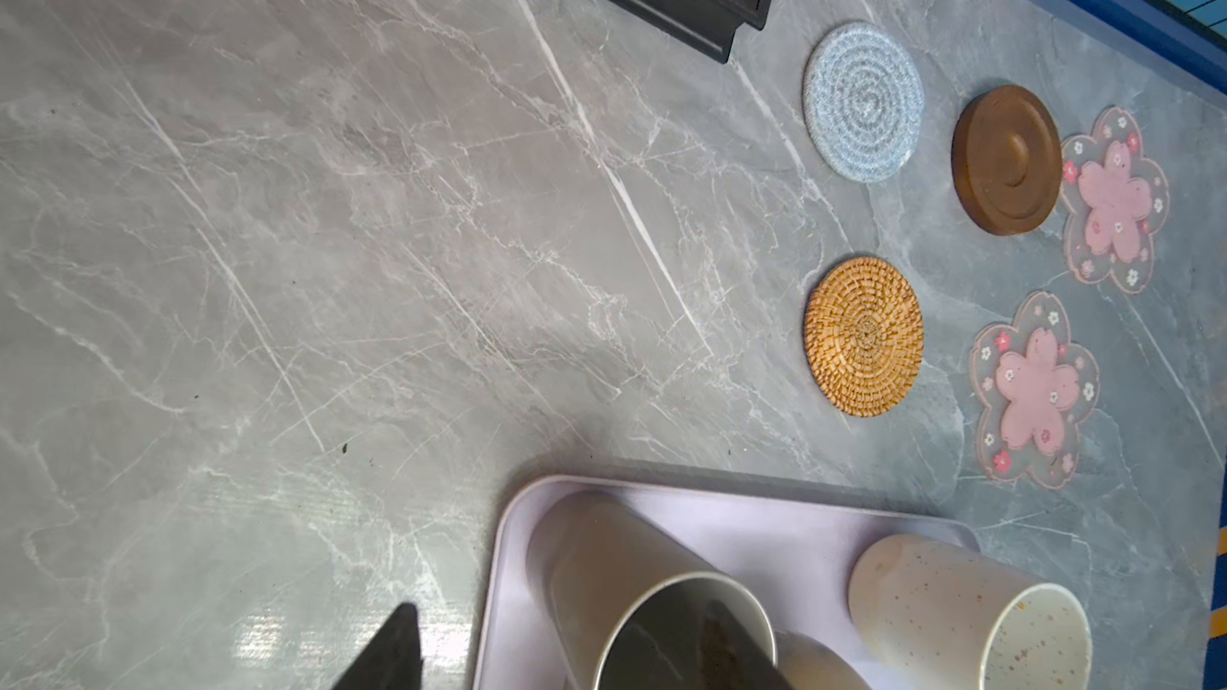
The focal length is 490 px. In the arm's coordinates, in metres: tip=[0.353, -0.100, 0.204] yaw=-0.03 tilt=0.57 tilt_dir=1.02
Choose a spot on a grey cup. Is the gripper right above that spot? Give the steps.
Grey cup: pixel (605, 565)
Going straight down, the gripper lands at: (461, 456)
Gap right in the picture ≈ 0.054 m
Gap up in the picture ≈ -0.034 m
Picture right, in the arm's axes = (cos(yaw), sin(yaw)) = (cos(-0.03), sin(-0.03)) = (1.000, -0.030)
Picture up, in the arm's axes = (-sin(yaw), cos(yaw)) = (0.030, 1.000)
Move = gap right · picture right + gap up · picture up = 0.054 · (1.000, -0.030) + (-0.034) · (0.030, 1.000) = (0.053, -0.036) m
Target = tip + move = (0.353, -0.100) + (0.053, -0.036) = (0.406, -0.136) m
Length of the move = √(0.053² + (-0.036)²) = 0.064 m
Lined up (within 0.02 m)? 0.064 ≥ 0.02, so no
